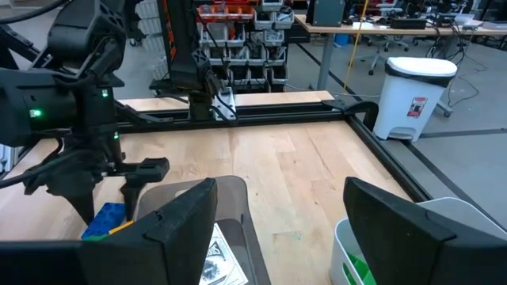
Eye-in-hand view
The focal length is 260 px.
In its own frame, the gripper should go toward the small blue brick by 8.8 in to the left and 7.0 in down.
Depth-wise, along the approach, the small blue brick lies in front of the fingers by 8.2 in.
